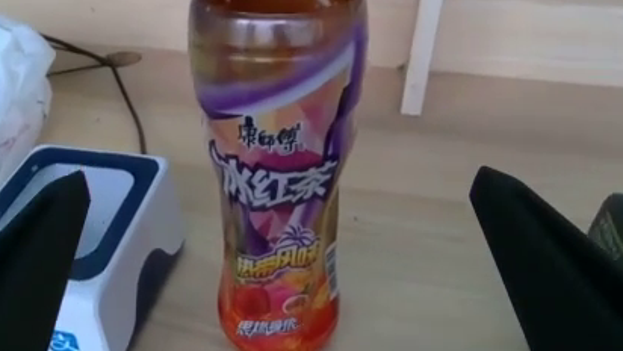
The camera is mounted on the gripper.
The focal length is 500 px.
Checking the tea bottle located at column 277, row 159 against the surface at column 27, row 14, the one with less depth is the tea bottle located at column 277, row 159.
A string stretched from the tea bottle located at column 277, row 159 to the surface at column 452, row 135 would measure 29cm.
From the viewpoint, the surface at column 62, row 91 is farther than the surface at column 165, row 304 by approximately 23cm.
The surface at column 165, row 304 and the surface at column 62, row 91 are 34cm apart.
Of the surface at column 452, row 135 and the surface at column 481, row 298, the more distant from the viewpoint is the surface at column 452, row 135.
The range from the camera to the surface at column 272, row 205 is 18cm.
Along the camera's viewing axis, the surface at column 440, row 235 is 33cm out.
